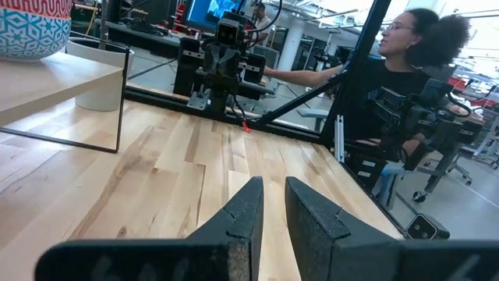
Question: For this image, determine the depth of the blue-white bowl at pixel 33,33. No need to be exact. Answer in a sentence.
Answer: Relative to the camera, the blue-white bowl at pixel 33,33 sits at a depth of 26 cm.

Question: The blue-white bowl at pixel 33,33 — how much sideways and how much up or down to line up? No need to be exact. Answer in a sentence.
Answer: In its own frame, the gripper should go toward the blue-white bowl at pixel 33,33 by 24 cm left and 7 cm up.

